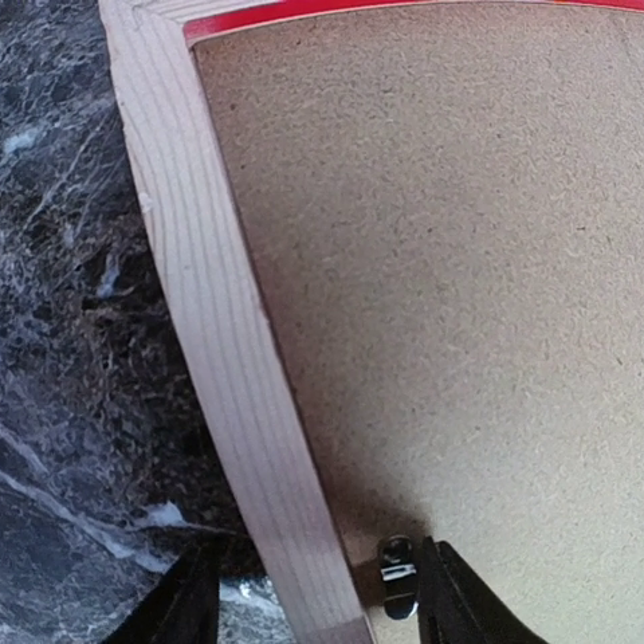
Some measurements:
Input: How much more forward travel do the fingers need to be level with the dark marble?
Output: 0.8 cm
Input: Identify whether the dark marble is left or right of the gripper in the image.
Output: Left
